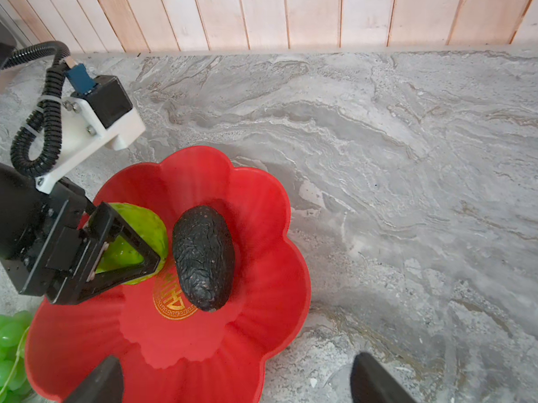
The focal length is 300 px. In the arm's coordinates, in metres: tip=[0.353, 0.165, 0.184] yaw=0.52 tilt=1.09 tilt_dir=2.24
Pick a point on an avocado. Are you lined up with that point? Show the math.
Avocado: pixel (202, 245)
Going straight down, the gripper lands at: (291, 400)
Offset right in the picture: about -0.056 m
Offset up in the picture: about 0.103 m
Picture right, in the arm's axes = (cos(yaw), sin(yaw)) = (cos(0.52), sin(0.52)) = (0.868, 0.497)
Picture up, in the arm's axes = (-sin(yaw), cos(yaw)) = (-0.497, 0.868)
Move = offset right * picture right + offset up * picture up = -0.056 * (0.868, 0.497) + 0.103 * (-0.497, 0.868) = (-0.100, 0.062) m
New position = tip + move = (0.353, 0.165) + (-0.100, 0.062) = (0.253, 0.227) m
Distance to move = sqrt((-0.100)^2 + 0.062^2) = 0.118 m
Lined up (within 0.02 m)? 0.118 >= 0.02, so no
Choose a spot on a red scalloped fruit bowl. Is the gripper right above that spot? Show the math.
Red scalloped fruit bowl: pixel (193, 356)
Going straight down, the gripper lands at: (291, 400)
Offset right in the picture: about -0.081 m
Offset up in the picture: about 0.031 m
Picture right, in the arm's axes = (cos(yaw), sin(yaw)) = (cos(0.52), sin(0.52)) = (0.868, 0.497)
Picture up, in the arm's axes = (-sin(yaw), cos(yaw)) = (-0.497, 0.868)
Move = offset right * picture right + offset up * picture up = -0.081 * (0.868, 0.497) + 0.031 * (-0.497, 0.868) = (-0.086, -0.013) m
New position = tip + move = (0.353, 0.165) + (-0.086, -0.013) = (0.267, 0.152) m
Distance to move = sqrt((-0.086)^2 + (-0.013)^2) = 0.087 m
Lined up (within 0.02 m)? 0.087 >= 0.02, so no
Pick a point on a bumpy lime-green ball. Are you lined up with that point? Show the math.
Bumpy lime-green ball: pixel (122, 256)
Going straight down, the gripper lands at: (291, 400)
Offset right in the picture: about -0.119 m
Offset up in the picture: about 0.094 m
Picture right, in the arm's axes = (cos(yaw), sin(yaw)) = (cos(0.52), sin(0.52)) = (0.868, 0.497)
Picture up, in the arm's axes = (-sin(yaw), cos(yaw)) = (-0.497, 0.868)
Move = offset right * picture right + offset up * picture up = -0.119 * (0.868, 0.497) + 0.094 * (-0.497, 0.868) = (-0.150, 0.022) m
New position = tip + move = (0.353, 0.165) + (-0.150, 0.022) = (0.203, 0.187) m
Distance to move = sqrt((-0.150)^2 + 0.022^2) = 0.152 m
Lined up (within 0.02 m)? 0.152 >= 0.02, so no
